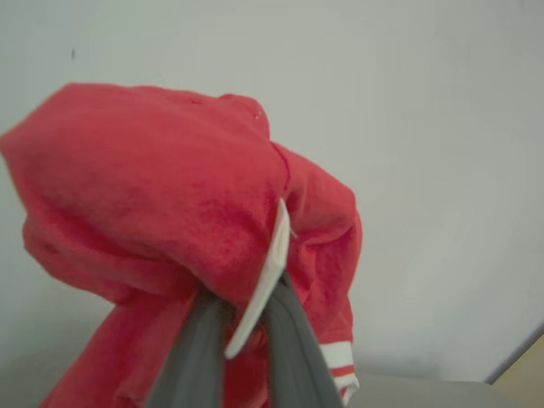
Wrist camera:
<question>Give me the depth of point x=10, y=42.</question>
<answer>Depth: 240 millimetres.</answer>
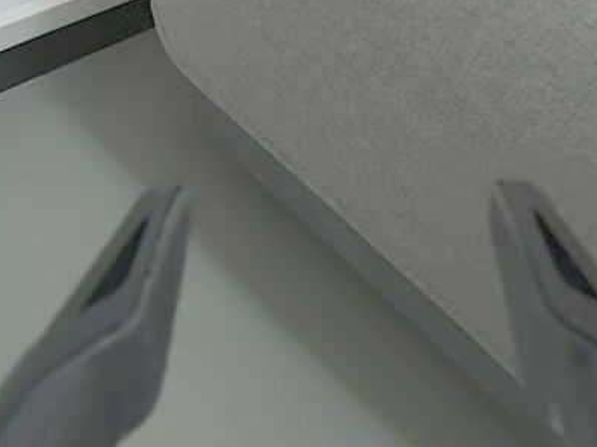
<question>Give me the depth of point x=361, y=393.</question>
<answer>Depth: 503 millimetres.</answer>
